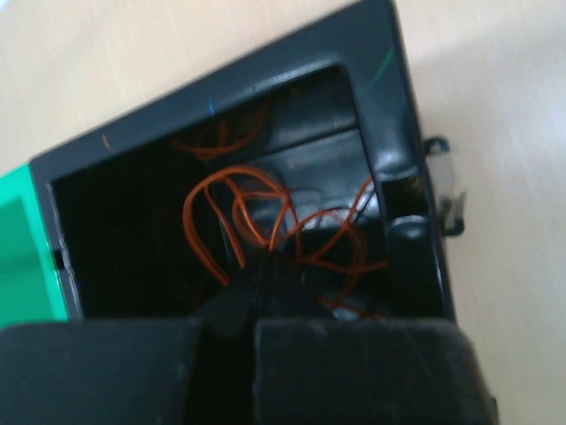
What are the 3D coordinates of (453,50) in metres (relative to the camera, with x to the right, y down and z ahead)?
(0.057, -0.057, 0.117)

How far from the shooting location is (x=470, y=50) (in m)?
0.115

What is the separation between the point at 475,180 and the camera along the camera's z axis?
0.120 metres

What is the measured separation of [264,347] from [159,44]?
190 millimetres

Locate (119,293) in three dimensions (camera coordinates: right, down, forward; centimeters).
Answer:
(-6.0, 2.7, 12.4)

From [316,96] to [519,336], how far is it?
0.116 m

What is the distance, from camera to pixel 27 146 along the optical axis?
0.258m

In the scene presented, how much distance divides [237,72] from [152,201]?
0.086m

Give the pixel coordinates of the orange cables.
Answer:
(230, 199)

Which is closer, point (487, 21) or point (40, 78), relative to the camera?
point (487, 21)

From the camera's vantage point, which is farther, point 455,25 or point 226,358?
point 455,25

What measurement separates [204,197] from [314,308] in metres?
0.096

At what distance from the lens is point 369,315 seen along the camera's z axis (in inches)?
5.52

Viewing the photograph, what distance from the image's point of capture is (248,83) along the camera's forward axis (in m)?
0.071

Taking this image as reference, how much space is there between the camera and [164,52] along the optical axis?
17.9 cm

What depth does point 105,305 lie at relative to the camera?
119mm

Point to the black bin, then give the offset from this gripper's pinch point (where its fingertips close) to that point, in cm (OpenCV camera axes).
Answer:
(389, 106), offset (2.4, -3.5, -9.0)

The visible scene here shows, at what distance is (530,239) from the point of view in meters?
0.115

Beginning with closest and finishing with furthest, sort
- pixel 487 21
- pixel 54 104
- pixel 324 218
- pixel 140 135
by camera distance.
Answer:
1. pixel 140 135
2. pixel 487 21
3. pixel 324 218
4. pixel 54 104
